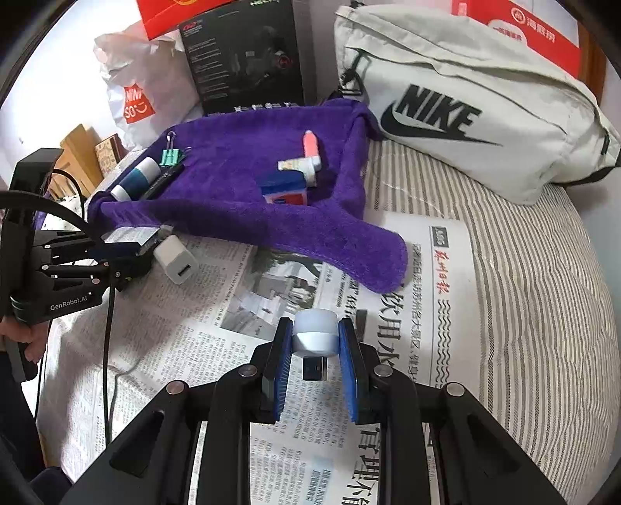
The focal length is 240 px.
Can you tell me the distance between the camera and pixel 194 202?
0.573ft

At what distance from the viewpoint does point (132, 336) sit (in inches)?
5.91

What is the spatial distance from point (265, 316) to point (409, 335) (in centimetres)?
9.5

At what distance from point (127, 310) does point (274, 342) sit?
168 mm

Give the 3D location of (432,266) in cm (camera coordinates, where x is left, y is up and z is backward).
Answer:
(-8.5, -0.2, -16.0)

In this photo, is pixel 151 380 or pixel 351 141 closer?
pixel 151 380

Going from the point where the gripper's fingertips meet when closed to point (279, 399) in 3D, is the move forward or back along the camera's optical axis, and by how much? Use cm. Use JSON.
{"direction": "back", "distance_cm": 5.7}

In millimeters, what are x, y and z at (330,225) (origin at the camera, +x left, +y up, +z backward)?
(-9, 24, -150)

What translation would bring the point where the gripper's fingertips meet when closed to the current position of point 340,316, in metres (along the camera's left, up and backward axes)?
(-0.015, 0.003, -0.022)

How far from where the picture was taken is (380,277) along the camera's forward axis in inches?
5.86

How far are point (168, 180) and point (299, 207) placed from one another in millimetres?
218

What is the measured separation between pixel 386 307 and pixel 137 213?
0.257 metres

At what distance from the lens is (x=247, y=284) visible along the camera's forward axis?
6.77 inches

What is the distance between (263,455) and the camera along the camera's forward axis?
0.319 ft

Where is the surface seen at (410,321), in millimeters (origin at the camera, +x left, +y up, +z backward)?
(-61, -36, -142)

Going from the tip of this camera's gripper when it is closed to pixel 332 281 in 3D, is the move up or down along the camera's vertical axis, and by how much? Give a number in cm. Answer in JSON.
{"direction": "up", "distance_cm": 2.5}

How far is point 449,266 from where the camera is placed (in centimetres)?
15.7

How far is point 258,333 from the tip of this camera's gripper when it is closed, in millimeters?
44

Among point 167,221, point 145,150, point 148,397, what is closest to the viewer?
point 148,397

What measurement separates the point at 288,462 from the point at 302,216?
149mm

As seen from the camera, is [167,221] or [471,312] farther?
[167,221]

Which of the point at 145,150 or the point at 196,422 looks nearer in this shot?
the point at 196,422

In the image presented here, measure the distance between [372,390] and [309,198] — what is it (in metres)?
0.174

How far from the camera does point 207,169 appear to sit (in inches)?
10.37

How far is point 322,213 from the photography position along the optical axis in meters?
0.151

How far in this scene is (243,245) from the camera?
0.193 metres

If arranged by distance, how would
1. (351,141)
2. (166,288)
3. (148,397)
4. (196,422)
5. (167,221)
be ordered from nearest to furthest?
(196,422)
(148,397)
(166,288)
(167,221)
(351,141)
